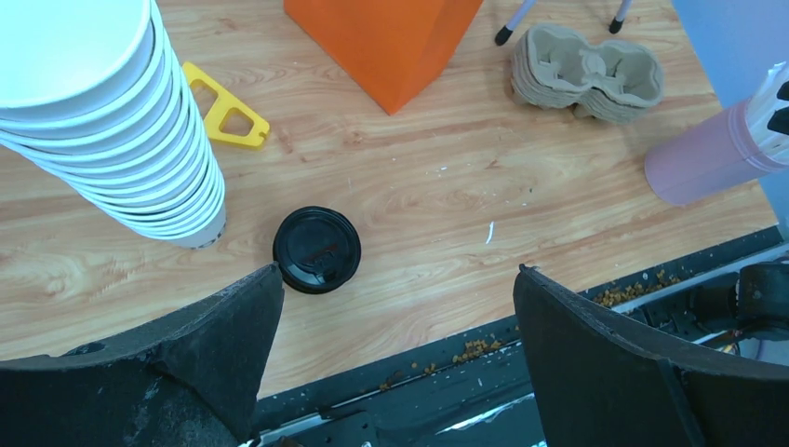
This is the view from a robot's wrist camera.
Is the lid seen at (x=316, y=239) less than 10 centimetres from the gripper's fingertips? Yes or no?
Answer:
no
